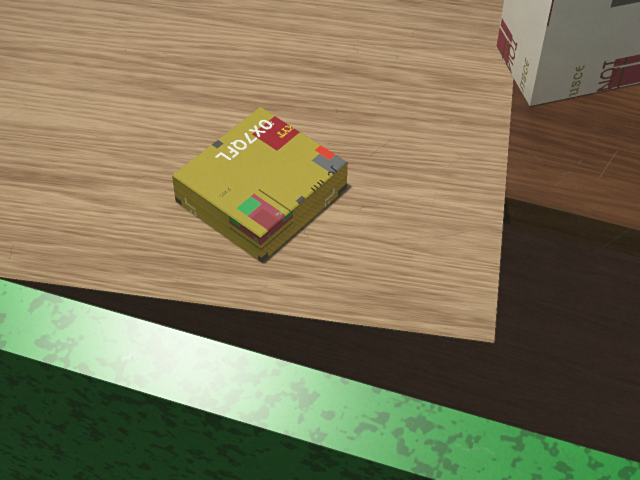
I need to know which of the point at (158, 23) and the box at (260, 183) is farther from the camera.
A: the box at (260, 183) B: the point at (158, 23)
B
What's the camera's distance to the point at (425, 328)?
A: 1.414 m B: 0.671 m
B
Which one is closer to the lens, the point at (604, 29) or the point at (235, 467), in this image?
A: the point at (235, 467) B: the point at (604, 29)
A
Is the point at (61, 219) in excess of 1.8 m from the lens?
A: Yes B: No
B
How far does the camera sit from the point at (567, 53)?
A: 1.274 m B: 0.756 m
B
2 m: is the point at (219, 162) farther than that from the camera?
A: No B: Yes
A
